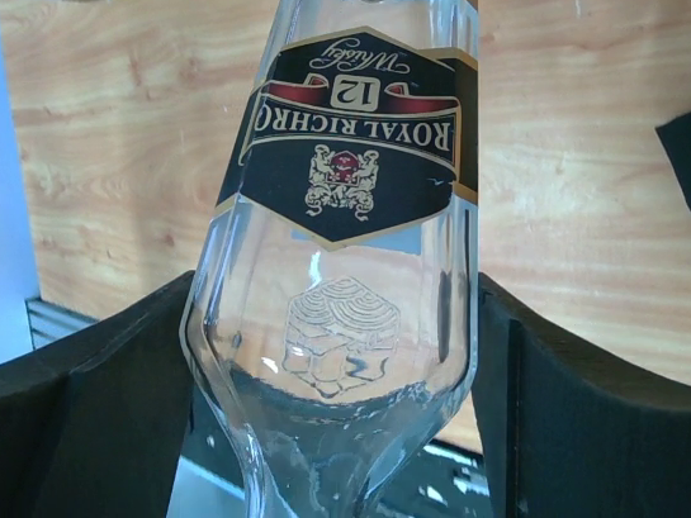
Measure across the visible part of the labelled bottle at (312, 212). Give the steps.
Real span: about 6.1 cm
Edge pixels: (214, 212), (475, 214)
Apparent span = sqrt((475 - 214)^2 + (214 - 212)^2) = 261 px
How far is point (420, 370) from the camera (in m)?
0.113
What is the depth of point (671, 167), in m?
0.262
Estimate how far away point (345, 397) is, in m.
0.110
